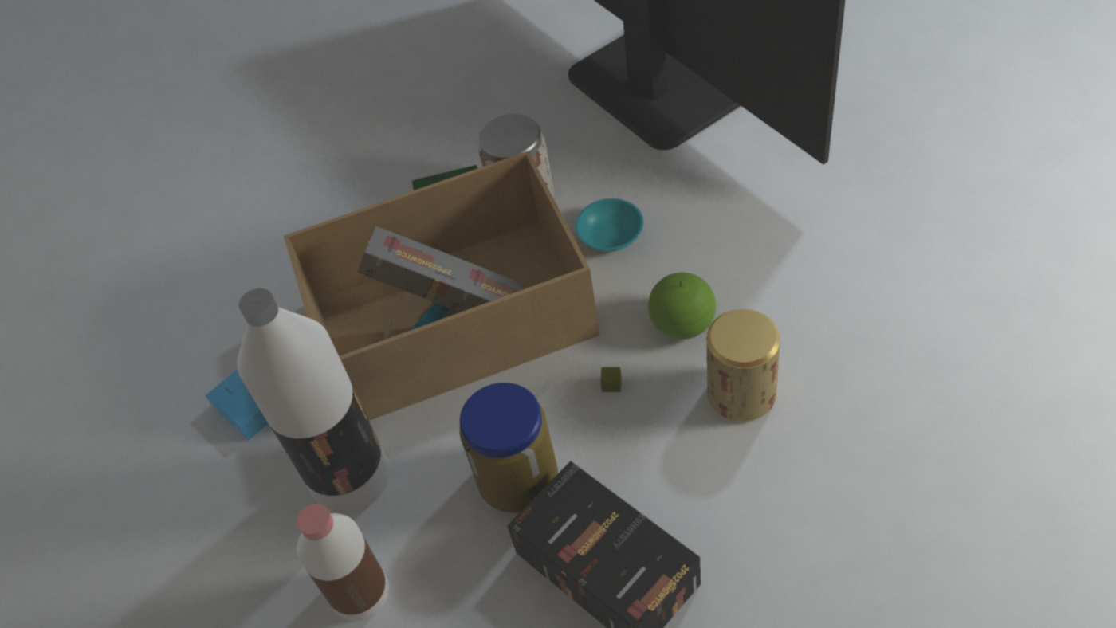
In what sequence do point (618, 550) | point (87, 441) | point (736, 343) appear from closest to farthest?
point (618, 550), point (736, 343), point (87, 441)

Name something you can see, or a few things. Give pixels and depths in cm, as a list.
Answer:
- can (742, 364): 111.1 cm
- bottle (340, 563): 102.0 cm

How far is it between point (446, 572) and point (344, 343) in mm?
327

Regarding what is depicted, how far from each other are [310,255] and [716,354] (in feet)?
1.632

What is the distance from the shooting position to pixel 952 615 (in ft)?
3.424

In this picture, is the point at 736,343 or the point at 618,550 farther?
the point at 736,343

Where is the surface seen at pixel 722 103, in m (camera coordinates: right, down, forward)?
(0.219, -0.280, 1.483)

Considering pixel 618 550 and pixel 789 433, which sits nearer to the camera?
pixel 618 550

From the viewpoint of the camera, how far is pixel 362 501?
1175mm

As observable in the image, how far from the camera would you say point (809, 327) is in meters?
1.260

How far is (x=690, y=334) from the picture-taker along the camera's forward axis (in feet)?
4.053

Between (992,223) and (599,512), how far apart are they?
24.01 inches

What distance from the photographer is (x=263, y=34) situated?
5.596ft

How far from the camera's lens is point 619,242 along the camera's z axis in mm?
1364

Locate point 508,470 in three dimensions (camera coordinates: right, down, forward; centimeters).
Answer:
(-4.8, 15.2, 108.5)

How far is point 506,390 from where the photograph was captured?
1.103 metres

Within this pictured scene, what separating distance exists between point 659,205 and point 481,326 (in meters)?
0.327

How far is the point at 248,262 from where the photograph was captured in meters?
1.421
